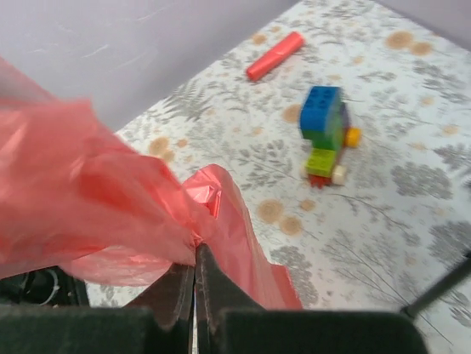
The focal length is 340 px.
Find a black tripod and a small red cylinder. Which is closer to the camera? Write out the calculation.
Black tripod: pixel (428, 297), depth ≈ 30.5 cm
Small red cylinder: pixel (294, 42), depth ≈ 61.0 cm
Depths: 30.5 < 61.0
Closer: black tripod
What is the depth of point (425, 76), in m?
0.491
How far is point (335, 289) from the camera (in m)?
0.414
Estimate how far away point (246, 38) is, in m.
0.737
